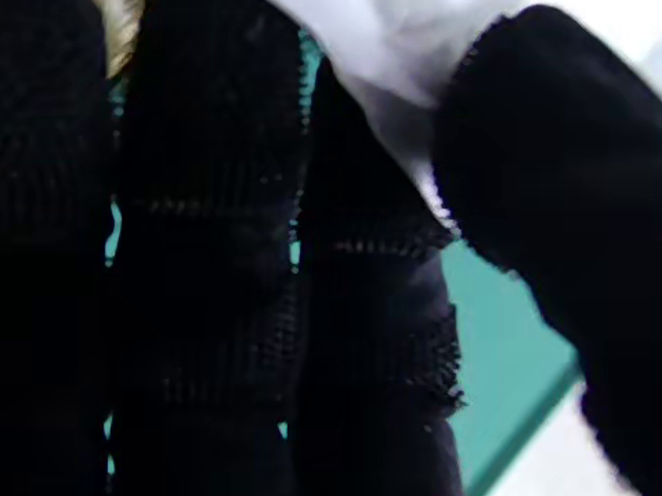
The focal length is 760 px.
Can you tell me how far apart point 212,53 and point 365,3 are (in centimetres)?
2.0

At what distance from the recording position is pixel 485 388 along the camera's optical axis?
20.8 centimetres

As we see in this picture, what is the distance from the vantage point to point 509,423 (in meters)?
0.20

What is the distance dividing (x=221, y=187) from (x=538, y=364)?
0.15 meters

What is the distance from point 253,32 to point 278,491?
5.3 cm

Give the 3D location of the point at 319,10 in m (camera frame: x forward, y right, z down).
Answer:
(0.089, -0.002, -0.028)

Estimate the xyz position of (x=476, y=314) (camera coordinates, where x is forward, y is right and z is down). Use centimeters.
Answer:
(21.4, 3.7, 1.7)

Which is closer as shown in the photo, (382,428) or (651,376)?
(651,376)

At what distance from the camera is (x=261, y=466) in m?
0.09

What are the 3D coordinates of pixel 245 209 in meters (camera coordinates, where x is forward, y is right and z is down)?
(0.085, -0.010, -0.004)

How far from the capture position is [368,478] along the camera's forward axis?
0.10 m

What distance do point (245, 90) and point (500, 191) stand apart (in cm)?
2.9

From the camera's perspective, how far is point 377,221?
0.10m

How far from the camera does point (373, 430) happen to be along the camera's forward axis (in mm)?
100

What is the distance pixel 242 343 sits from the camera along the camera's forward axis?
0.09 meters

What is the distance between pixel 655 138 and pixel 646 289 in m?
0.02

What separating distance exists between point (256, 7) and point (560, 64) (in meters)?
0.03

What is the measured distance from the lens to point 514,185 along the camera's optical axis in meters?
0.08

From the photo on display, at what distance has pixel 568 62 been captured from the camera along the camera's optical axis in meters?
0.08
